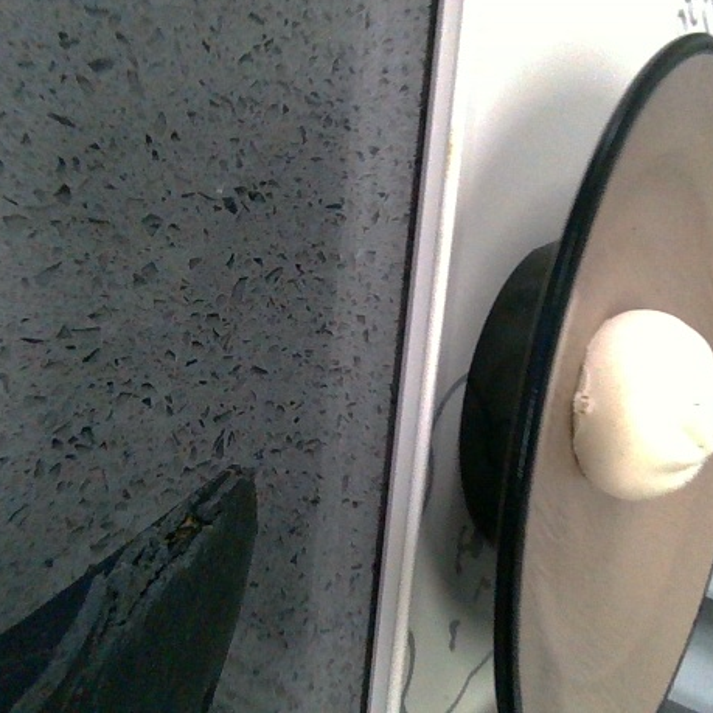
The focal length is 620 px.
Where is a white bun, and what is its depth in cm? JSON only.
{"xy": [650, 406], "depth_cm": 16.5}
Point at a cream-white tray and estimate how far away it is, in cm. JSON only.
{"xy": [569, 59], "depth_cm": 20.4}
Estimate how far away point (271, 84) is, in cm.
11.4
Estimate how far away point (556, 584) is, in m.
0.178
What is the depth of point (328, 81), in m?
0.124
